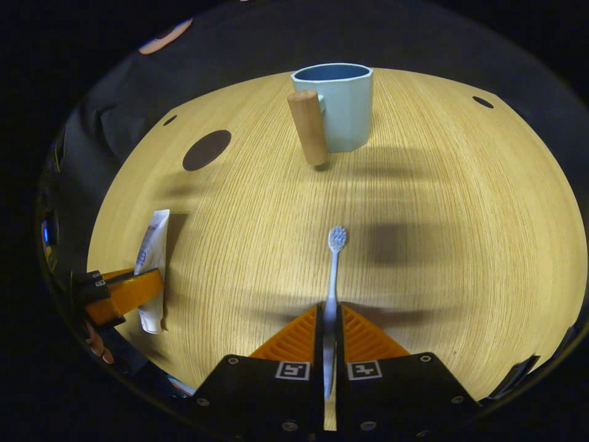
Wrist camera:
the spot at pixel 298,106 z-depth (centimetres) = 13
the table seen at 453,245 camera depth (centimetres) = 13
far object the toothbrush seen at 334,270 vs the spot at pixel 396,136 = spot at pixel 396,136
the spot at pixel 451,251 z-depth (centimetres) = 13
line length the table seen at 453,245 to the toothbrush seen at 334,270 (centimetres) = 11
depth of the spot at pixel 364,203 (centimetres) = 17
